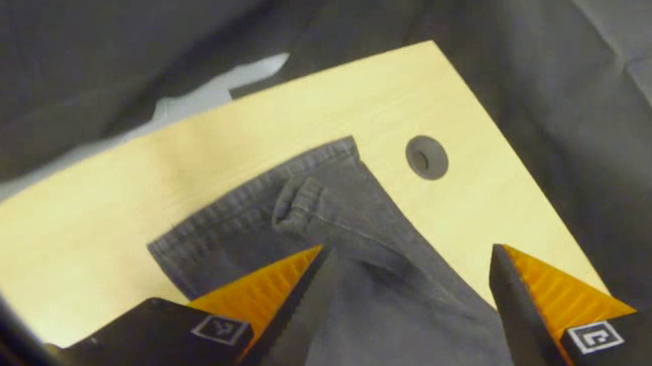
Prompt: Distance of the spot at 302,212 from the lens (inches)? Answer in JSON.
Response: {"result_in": 12.9}

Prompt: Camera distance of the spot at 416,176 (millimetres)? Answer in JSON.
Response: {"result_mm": 383}

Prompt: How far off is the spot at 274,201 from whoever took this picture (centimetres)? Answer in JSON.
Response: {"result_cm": 33.1}

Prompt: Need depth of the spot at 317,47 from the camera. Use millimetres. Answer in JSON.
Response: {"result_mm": 1124}

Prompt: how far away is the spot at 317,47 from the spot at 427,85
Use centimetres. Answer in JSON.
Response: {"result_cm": 82.8}

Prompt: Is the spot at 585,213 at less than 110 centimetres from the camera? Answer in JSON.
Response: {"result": true}

